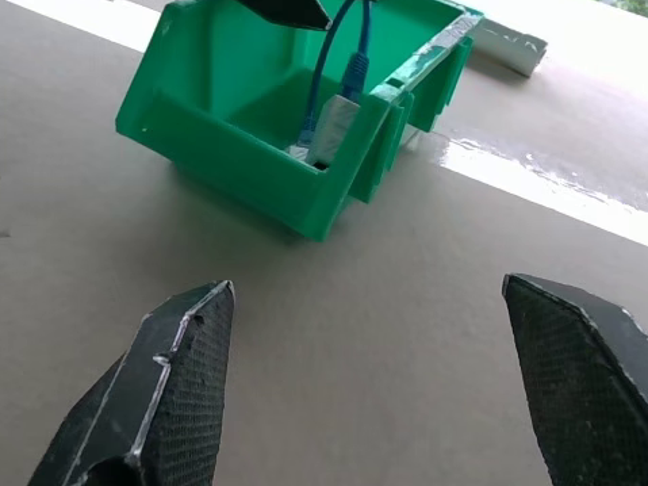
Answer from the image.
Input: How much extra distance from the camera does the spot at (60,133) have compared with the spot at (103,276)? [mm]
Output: 63 mm, approximately.
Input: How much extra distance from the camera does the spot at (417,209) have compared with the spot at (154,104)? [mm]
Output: 43 mm, approximately.
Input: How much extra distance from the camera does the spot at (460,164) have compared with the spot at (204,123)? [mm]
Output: 95 mm, approximately.
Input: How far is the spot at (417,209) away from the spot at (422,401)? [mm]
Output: Somewhere around 121 mm.
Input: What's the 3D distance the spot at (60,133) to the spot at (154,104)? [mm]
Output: My estimate is 75 mm.
